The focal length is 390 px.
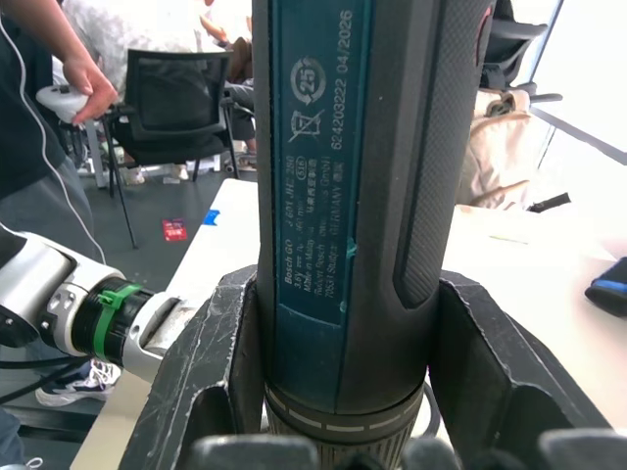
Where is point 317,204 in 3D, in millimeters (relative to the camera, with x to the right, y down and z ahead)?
(0, -4, 61)

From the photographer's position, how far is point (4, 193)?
24.00 inches

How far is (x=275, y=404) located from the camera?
0.081 metres

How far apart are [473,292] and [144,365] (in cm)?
23.2

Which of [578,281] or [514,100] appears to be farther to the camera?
[514,100]

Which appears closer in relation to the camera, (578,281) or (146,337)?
(146,337)

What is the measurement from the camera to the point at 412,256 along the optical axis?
0.063 m

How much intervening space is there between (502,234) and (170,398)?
614mm

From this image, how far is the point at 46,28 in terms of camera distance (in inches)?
23.05

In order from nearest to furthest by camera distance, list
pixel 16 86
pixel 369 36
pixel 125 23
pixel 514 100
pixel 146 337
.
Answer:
1. pixel 369 36
2. pixel 146 337
3. pixel 16 86
4. pixel 514 100
5. pixel 125 23

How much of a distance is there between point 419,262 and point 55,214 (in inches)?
30.91

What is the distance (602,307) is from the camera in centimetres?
46.2

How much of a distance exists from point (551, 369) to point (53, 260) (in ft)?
1.004

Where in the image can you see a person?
[45, 117]

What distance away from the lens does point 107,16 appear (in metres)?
1.255

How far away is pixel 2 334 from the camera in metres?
0.250

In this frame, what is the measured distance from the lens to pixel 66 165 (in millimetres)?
720

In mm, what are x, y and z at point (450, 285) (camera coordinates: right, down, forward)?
(26, 10, 76)
